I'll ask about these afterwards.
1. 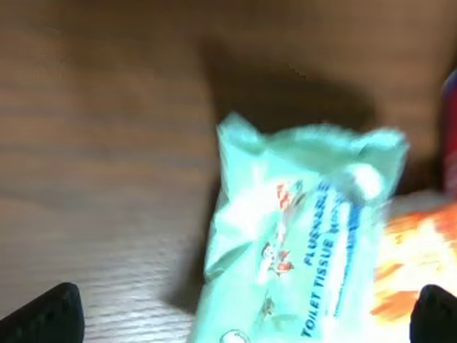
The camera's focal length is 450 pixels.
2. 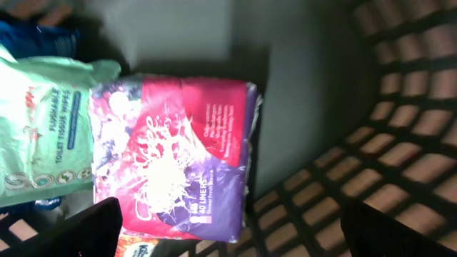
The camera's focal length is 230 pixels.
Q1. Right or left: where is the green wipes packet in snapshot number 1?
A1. right

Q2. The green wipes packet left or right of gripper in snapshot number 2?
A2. left

